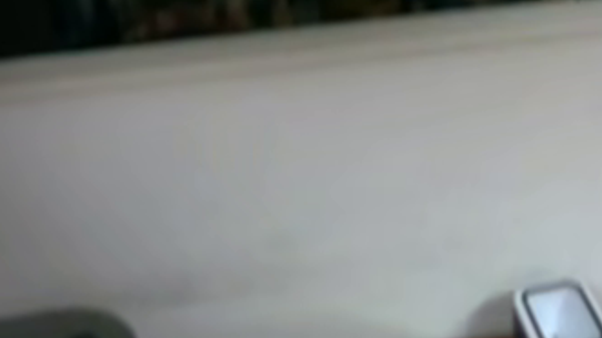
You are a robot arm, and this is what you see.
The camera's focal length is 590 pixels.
What's the distance to the surface at column 148, row 140 from the camera position?
about 611 millimeters
Along the viewing direction, how far away is the surface at column 210, row 53?
about 579 millimeters
From the camera, how far is the surface at column 175, row 160?
about 619 millimeters
Depth to the surface at column 419, row 302, please.
about 682 millimeters
Estimate the camera's range to the surface at column 417, row 35.
about 567 millimeters
